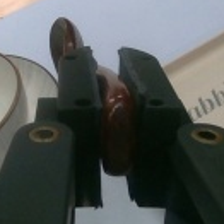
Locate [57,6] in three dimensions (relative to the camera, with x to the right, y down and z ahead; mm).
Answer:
(-68, -131, 449)

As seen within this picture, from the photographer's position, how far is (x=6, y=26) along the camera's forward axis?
440 millimetres

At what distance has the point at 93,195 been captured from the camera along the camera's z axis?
0.092 m

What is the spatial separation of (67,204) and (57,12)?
1.330 feet

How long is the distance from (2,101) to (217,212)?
24.6 cm

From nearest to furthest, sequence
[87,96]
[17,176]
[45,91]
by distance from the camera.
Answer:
[17,176] < [87,96] < [45,91]

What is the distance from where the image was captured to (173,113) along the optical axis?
86 millimetres

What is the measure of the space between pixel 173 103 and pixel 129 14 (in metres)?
0.341

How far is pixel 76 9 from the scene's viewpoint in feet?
1.437

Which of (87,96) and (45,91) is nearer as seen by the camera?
(87,96)

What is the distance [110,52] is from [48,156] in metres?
0.310

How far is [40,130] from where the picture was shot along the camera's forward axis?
79 millimetres

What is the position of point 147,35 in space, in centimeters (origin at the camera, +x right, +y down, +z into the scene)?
(3.6, -7.9, 38.1)

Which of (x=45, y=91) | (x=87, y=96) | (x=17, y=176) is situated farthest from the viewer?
(x=45, y=91)

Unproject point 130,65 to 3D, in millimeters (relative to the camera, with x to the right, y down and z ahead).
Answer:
(5, -13, 107)

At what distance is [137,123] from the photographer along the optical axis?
91 mm

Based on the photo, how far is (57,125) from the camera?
3.17 inches

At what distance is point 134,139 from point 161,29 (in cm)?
30.7

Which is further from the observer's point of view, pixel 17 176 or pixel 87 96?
pixel 87 96

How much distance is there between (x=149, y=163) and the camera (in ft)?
0.297

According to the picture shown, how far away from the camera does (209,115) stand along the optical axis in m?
0.294

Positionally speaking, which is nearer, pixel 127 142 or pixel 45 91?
pixel 127 142

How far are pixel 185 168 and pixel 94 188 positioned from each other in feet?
0.084
